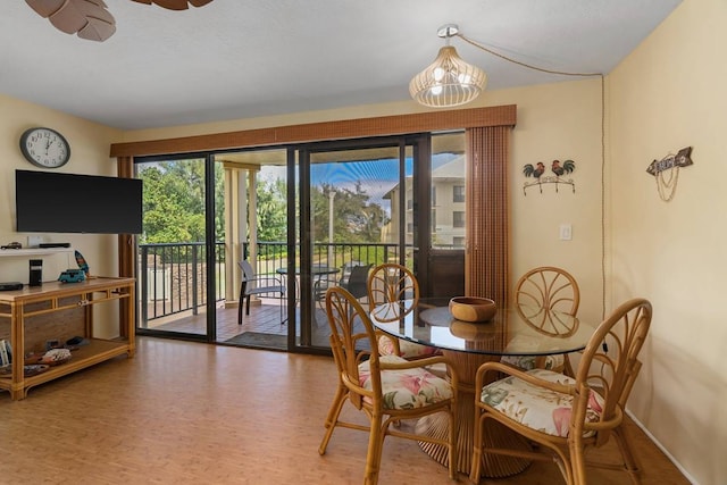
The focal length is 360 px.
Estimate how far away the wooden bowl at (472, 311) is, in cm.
189.7
